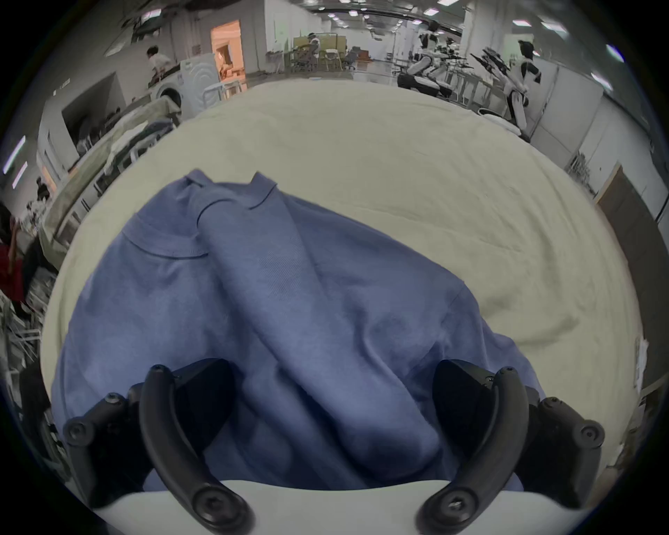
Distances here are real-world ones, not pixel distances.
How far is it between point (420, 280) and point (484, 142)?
0.38 m

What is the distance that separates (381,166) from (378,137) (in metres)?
0.08

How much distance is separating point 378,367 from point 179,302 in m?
0.16

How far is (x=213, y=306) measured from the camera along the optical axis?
0.13 metres

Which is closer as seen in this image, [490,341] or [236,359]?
[490,341]

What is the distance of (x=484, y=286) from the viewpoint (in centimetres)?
11.2

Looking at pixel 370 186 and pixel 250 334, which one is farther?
pixel 370 186

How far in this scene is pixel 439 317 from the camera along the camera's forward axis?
0.427ft

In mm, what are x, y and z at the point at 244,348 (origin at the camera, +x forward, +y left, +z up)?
(119, 62, -55)

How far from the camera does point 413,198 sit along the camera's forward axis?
0.504ft

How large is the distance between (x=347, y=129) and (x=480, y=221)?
204mm

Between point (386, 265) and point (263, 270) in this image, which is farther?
point (386, 265)

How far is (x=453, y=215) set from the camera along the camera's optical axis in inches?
5.74

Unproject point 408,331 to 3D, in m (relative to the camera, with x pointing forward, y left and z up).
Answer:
(0.124, -0.050, -0.043)

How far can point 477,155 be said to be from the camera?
0.730 ft

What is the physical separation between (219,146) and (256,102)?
264 millimetres

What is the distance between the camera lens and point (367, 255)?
148 mm

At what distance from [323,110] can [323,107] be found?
0.02m

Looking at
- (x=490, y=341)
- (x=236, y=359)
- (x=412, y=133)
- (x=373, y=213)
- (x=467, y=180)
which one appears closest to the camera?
(x=490, y=341)

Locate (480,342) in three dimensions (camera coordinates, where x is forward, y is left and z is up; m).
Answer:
(0.104, -0.098, -0.050)

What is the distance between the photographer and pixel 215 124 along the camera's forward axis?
0.28 metres

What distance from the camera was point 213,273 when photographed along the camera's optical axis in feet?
0.47

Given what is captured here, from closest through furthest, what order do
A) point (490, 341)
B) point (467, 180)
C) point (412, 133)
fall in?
point (490, 341) < point (467, 180) < point (412, 133)
